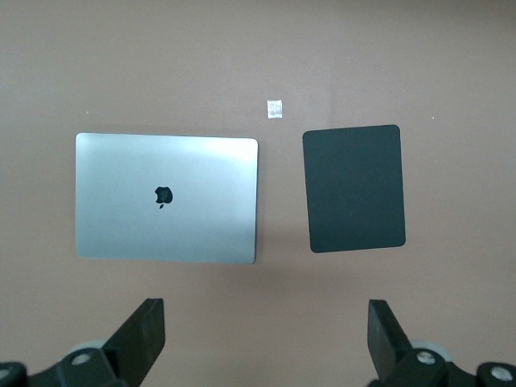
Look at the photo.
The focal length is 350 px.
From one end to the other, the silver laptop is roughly 30.1 cm.
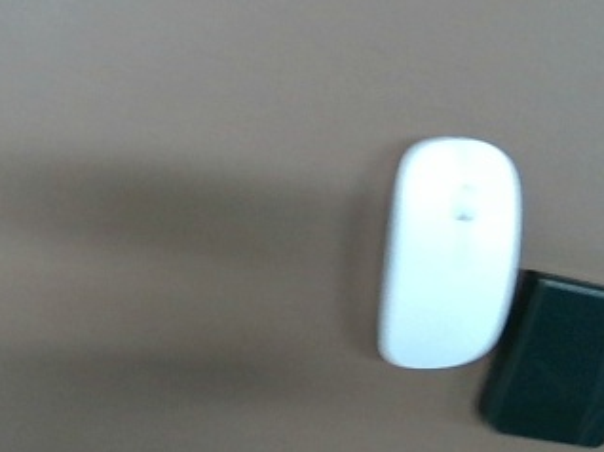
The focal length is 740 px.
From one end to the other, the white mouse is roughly 11.1 cm.
